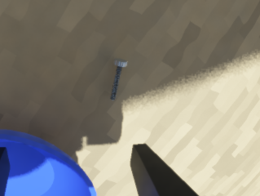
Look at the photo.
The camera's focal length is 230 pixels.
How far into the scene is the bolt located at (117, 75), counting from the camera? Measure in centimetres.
From the viewpoint of this photo, the bolt located at (117, 75) is 12.7 centimeters away.
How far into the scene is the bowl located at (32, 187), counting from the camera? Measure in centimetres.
From the viewpoint of this photo, the bowl located at (32, 187) is 14.8 centimeters away.
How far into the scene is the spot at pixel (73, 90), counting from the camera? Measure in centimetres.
From the viewpoint of this photo, the spot at pixel (73, 90) is 12.9 centimeters away.
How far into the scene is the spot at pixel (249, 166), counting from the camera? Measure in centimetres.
From the viewpoint of this photo, the spot at pixel (249, 166) is 21.4 centimeters away.
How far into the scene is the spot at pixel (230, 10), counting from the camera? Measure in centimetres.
From the viewpoint of this photo, the spot at pixel (230, 10) is 13.5 centimeters away.
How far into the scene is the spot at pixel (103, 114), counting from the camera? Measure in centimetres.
From the viewpoint of this photo, the spot at pixel (103, 114) is 14.1 centimeters away.
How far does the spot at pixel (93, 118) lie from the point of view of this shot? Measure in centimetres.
From where the picture was taken, the spot at pixel (93, 118) is about 14.0 centimeters away.
